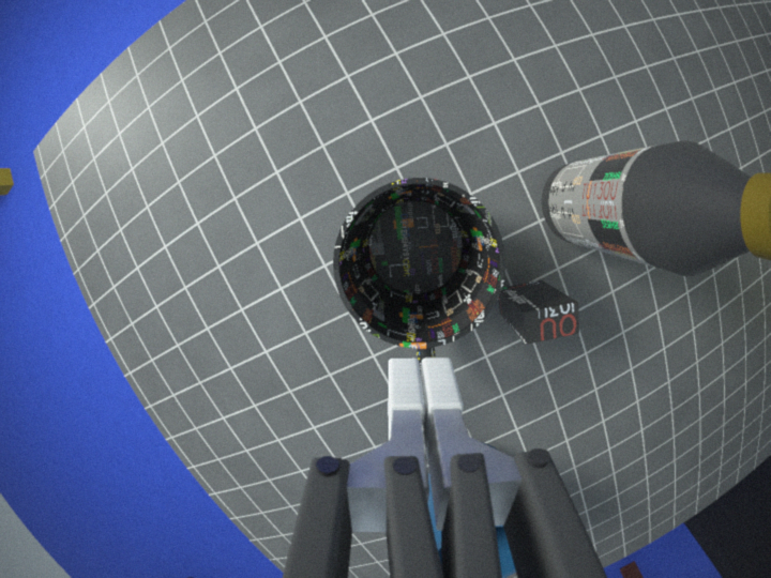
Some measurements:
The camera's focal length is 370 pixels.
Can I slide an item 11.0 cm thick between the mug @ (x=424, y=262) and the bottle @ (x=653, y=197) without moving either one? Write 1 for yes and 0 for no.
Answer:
0
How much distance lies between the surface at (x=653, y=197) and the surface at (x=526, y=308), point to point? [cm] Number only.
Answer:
10.1
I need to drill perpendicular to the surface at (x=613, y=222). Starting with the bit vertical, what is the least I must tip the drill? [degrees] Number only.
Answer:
90
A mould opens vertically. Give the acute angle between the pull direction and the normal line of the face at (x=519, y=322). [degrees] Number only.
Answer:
89
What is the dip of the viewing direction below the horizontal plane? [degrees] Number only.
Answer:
77
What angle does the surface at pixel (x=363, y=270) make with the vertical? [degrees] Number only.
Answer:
7
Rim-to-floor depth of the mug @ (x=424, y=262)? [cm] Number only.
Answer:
7.8
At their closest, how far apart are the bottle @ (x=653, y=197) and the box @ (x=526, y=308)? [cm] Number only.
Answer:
3.3
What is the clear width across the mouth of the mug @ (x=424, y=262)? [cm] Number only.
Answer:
7.9
